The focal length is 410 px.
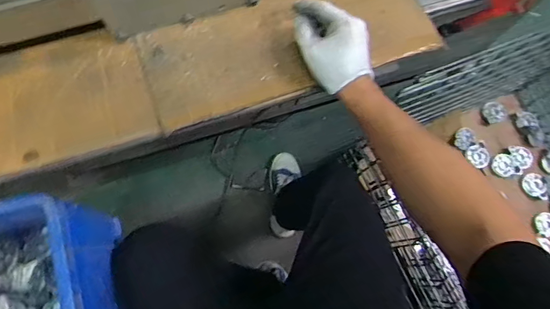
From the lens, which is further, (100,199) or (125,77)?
(100,199)

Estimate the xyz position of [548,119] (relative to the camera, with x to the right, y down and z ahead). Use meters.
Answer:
(0.858, -0.112, 1.312)

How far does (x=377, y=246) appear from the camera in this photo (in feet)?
2.718

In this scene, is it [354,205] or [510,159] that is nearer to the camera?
[354,205]

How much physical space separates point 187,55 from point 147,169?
0.779 metres

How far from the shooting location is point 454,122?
4.019 feet

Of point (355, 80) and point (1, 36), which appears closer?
point (355, 80)

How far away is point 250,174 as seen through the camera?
127.0cm

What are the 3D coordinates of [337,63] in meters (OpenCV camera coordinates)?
(0.076, -0.113, 0.505)

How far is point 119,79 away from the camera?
53.9cm

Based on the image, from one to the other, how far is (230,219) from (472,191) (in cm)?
76.1

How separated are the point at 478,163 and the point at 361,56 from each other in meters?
0.937

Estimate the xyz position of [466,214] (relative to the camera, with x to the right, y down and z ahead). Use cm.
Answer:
(21.3, 6.7, 46.0)

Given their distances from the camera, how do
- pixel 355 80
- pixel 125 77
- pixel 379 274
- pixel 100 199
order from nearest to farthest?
1. pixel 355 80
2. pixel 125 77
3. pixel 379 274
4. pixel 100 199

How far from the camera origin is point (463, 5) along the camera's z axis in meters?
0.694

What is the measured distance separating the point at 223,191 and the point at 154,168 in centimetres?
22.9

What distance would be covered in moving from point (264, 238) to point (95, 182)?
0.556 m

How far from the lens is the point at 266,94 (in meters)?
0.536

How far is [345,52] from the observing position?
505mm

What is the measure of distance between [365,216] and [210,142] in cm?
58.9

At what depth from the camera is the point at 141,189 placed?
4.160 ft

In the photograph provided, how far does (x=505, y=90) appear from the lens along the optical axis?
122.4 cm

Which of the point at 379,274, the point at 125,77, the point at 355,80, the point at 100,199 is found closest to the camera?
the point at 355,80
